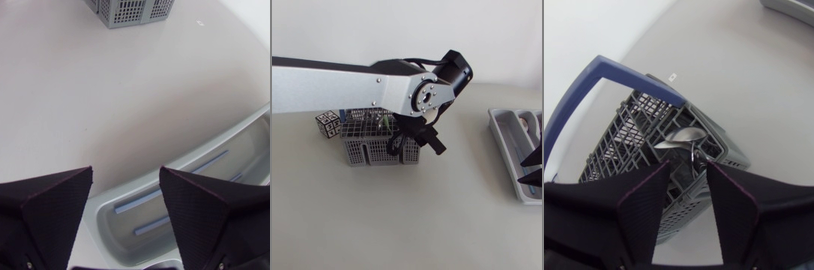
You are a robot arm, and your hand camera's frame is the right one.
Of the spot at (599, 19) and the spot at (702, 52), the one sitting further away is the spot at (599, 19).
The depth of the blue handle at pixel (568, 112) is 10.1 cm.
Relative to the camera, the spot at (678, 34) sits at a depth of 38.4 cm.
Of the spot at (590, 122) and the spot at (656, 117), nearest the camera position is the spot at (656, 117).
Looking through the camera, the spot at (578, 149) is about 54.9 cm away.
The distance from the camera to the spot at (626, 63) is 49.4 cm.
